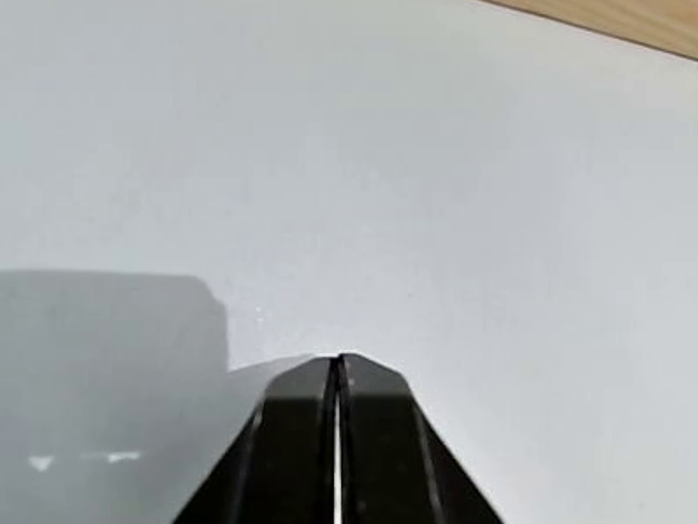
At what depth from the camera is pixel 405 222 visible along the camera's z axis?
0.13 meters

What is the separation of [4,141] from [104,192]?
0.068 ft

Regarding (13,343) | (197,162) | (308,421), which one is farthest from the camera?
(197,162)

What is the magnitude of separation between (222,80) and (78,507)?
0.304 ft

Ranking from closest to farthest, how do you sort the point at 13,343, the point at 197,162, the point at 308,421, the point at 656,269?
1. the point at 308,421
2. the point at 13,343
3. the point at 197,162
4. the point at 656,269

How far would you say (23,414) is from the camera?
0.303 feet

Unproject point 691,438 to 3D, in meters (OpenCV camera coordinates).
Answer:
(0.086, 0.044, 0.132)

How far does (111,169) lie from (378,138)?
60 millimetres

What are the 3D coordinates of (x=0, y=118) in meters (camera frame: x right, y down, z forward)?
(-0.069, -0.028, 0.109)

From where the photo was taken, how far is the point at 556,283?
134 mm

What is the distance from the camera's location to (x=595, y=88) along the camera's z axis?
0.515ft

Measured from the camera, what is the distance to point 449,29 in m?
0.15

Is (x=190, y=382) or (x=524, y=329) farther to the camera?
(x=524, y=329)

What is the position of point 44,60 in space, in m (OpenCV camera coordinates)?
(-0.062, -0.041, 0.115)

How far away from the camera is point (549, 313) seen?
0.13 metres

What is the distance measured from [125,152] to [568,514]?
0.408 feet

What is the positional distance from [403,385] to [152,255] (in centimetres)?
5.9

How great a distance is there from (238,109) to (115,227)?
1.50 inches

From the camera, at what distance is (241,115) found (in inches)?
4.86

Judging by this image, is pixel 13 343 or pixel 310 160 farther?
pixel 310 160

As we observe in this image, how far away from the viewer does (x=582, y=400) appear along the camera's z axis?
0.413 ft

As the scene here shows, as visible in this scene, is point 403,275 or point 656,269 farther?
point 656,269

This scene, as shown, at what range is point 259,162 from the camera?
121mm
